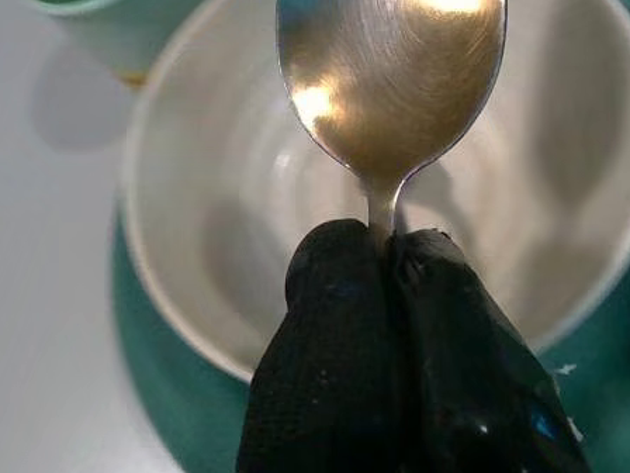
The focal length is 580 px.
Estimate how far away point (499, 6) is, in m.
0.103
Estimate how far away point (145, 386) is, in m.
0.211
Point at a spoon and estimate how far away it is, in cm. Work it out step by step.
Position in the image: (393, 3)
Edges: (280, 57), (501, 57)
Span in the image = 501 − 280 = 221 px
True span ≈ 4.2 cm
Distance from the camera = focal length × true span ÷ span in the image = 580 × 4.2 ÷ 221 = 11.0 cm
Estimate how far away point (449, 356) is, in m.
0.063
